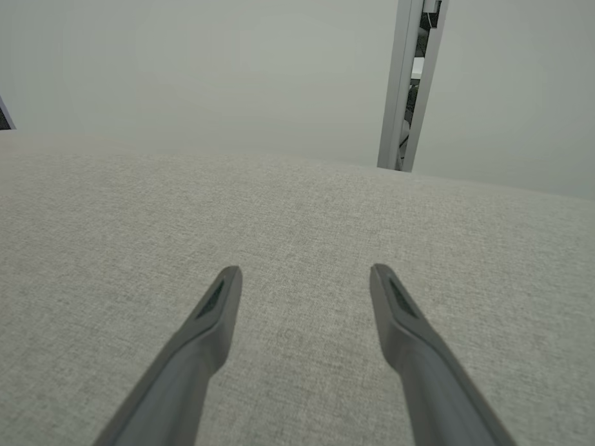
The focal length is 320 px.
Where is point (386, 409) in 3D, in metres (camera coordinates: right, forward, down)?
(0.032, 0.111, 0.068)

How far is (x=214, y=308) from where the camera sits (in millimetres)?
84

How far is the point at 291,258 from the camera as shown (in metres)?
0.182

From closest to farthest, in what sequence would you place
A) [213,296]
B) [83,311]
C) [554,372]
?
1. [213,296]
2. [554,372]
3. [83,311]

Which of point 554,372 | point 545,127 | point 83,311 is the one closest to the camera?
point 554,372

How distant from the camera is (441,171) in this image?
0.590 metres

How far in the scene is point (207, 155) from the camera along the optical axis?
1.117 ft

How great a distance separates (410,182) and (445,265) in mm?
129

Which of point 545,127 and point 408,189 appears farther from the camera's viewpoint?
point 545,127

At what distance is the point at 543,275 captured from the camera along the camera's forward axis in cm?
17.3

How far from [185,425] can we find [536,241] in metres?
0.229

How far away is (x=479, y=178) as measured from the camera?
1.867 feet

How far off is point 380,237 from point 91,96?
829 millimetres

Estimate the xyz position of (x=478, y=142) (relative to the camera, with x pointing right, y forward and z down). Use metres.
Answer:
(0.306, 0.542, -0.137)

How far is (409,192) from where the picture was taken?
267 mm

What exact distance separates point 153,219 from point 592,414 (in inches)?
9.68

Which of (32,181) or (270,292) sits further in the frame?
(32,181)

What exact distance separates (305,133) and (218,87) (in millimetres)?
194

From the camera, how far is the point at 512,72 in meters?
0.477

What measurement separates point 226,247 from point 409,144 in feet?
1.627

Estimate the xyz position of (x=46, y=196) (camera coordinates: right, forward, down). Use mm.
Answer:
(-196, 249, -21)

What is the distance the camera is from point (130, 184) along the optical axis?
0.877 ft

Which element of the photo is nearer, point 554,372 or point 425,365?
point 425,365
